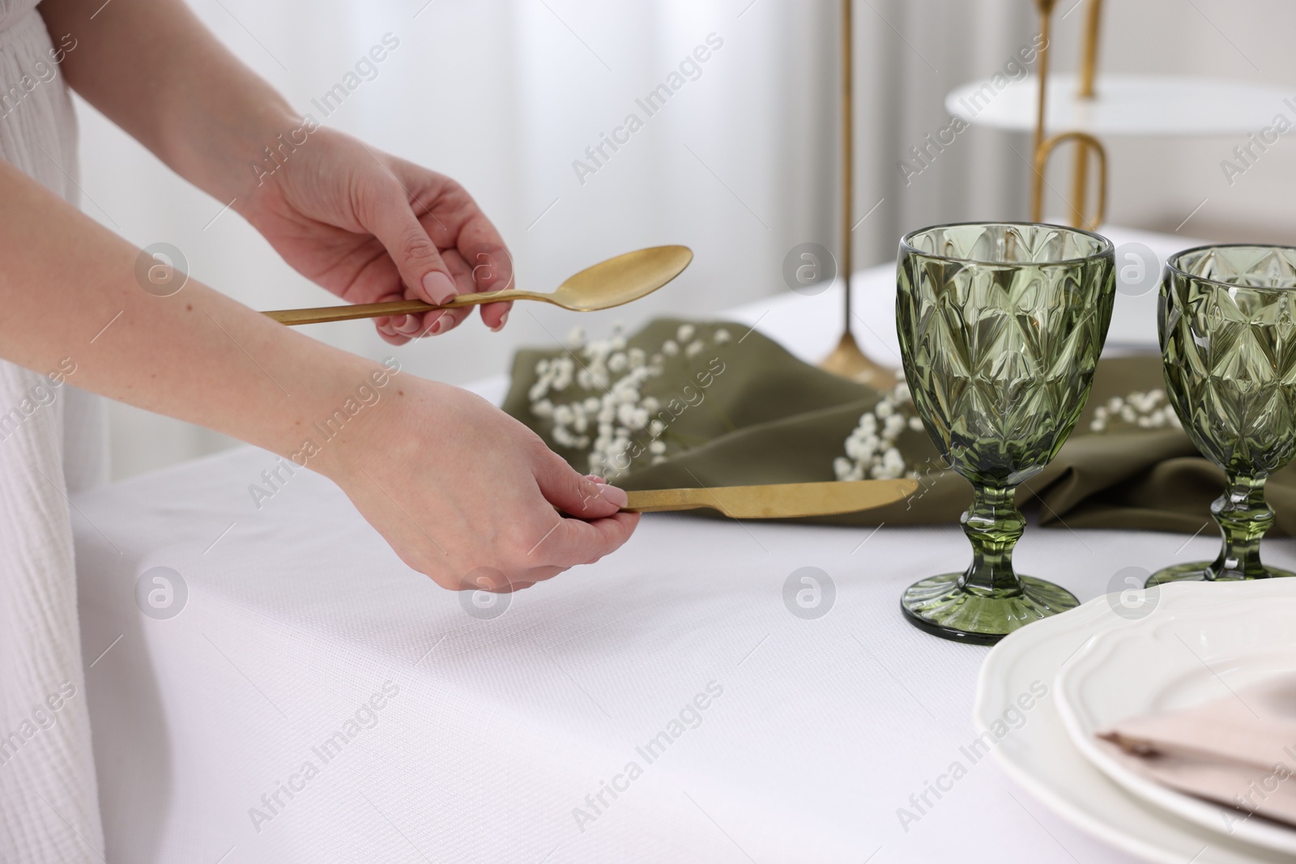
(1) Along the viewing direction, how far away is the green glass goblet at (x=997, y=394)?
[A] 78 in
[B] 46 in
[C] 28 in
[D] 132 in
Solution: C
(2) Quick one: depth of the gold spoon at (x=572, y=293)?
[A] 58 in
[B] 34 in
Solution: B
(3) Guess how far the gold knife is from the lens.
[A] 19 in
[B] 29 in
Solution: B
